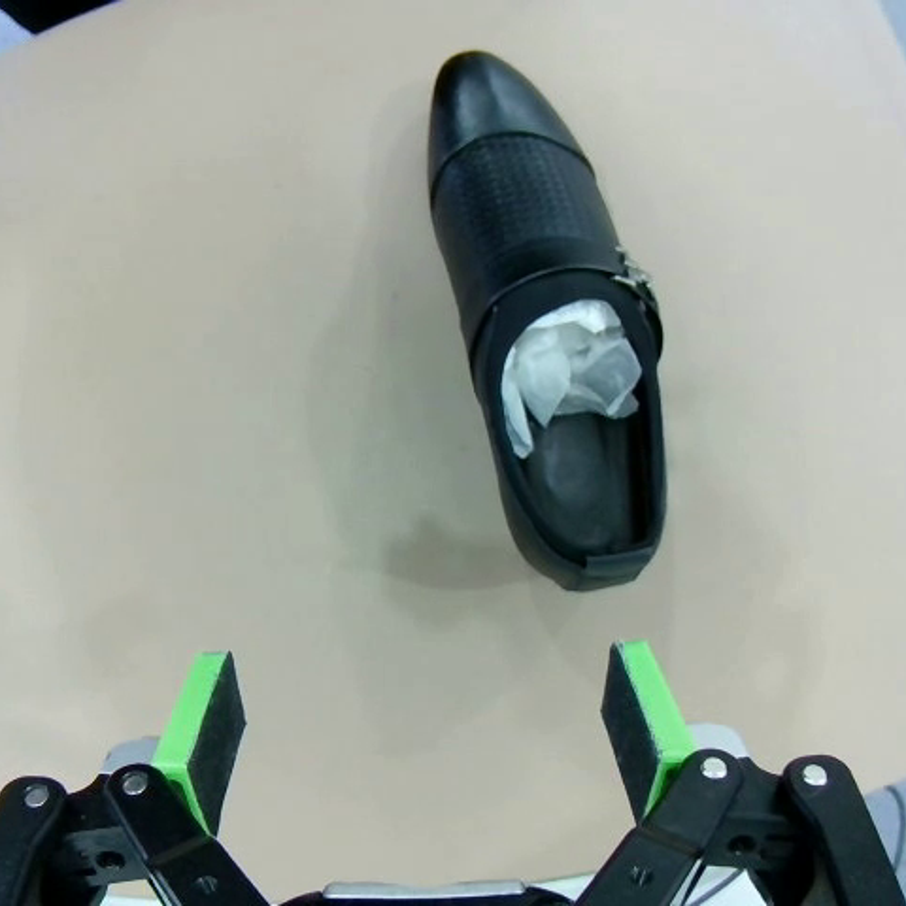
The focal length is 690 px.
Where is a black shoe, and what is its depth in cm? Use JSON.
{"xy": [529, 244], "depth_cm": 26.7}
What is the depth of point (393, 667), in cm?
35.0
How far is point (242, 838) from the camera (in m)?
0.358
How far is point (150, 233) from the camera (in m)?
0.357
